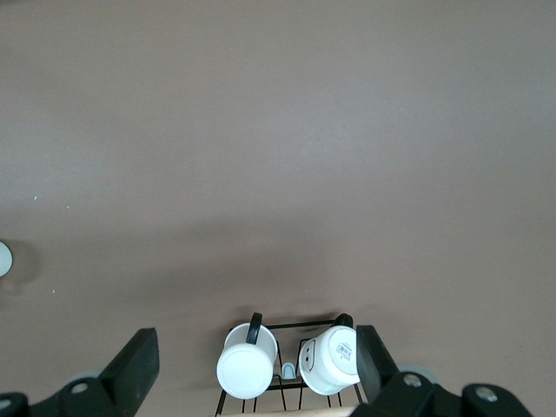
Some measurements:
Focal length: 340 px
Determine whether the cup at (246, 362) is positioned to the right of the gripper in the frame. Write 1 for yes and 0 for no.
0
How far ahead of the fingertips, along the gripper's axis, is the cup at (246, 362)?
approximately 32.6 centimeters
